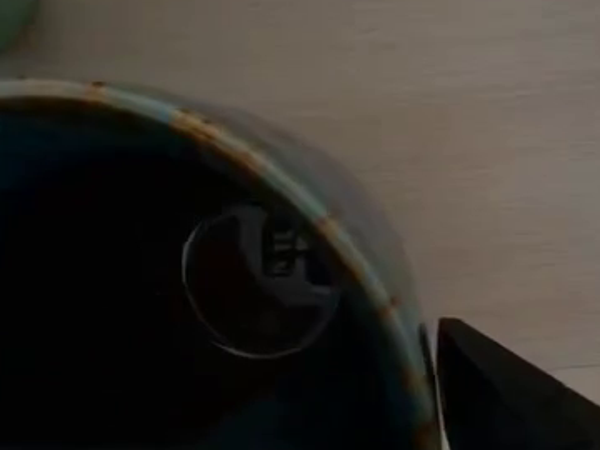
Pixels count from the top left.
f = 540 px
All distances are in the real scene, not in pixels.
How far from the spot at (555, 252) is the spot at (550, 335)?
2.7 cm
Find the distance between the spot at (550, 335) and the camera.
16.3 cm
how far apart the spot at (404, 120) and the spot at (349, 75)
2.1 cm
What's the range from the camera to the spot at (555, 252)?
15.9 cm
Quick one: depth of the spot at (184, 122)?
8.0 cm
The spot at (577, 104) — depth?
15.1 cm
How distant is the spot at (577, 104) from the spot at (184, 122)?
12.2 cm
